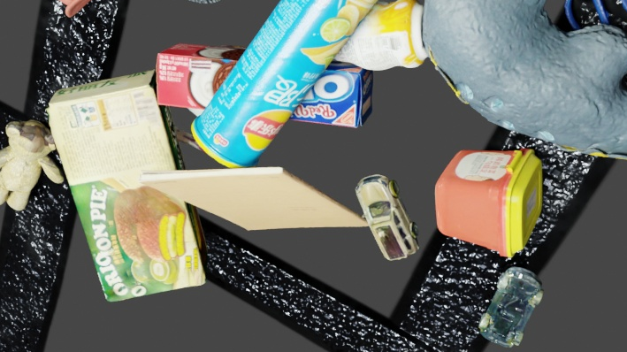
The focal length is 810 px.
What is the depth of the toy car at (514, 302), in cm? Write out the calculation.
Edges: (528, 270), (495, 344)
Real size ≈ 8.0 cm
Apparent size = √((528 - 495)² + (344 - 270)²) = 81 px
Distance = focal length × real size / apparent size = 810 × 8.0 / 81 = 80.0 cm
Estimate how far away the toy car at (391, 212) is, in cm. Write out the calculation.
Edges: (367, 176), (406, 258)
Real size ≈ 9.3 cm
Apparent size = √((406 - 367)² + (258 - 176)²) = 91 px
Distance = focal length × real size / apparent size = 810 × 9.3 / 91 = 82.8 cm
